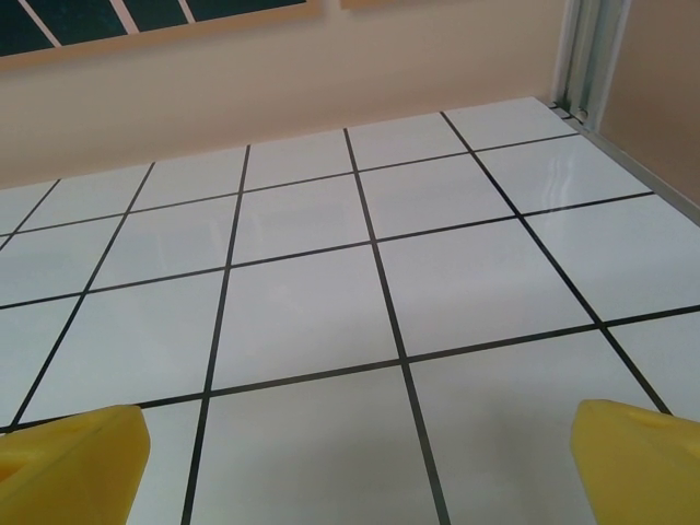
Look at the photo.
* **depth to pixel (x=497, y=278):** 25.0 centimeters
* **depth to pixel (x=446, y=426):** 18.6 centimeters
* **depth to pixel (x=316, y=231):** 31.0 centimeters
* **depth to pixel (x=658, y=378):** 18.9 centimeters
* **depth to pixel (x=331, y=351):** 22.6 centimeters
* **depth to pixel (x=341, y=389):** 20.7 centimeters
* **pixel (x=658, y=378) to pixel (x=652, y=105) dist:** 29.8 centimeters
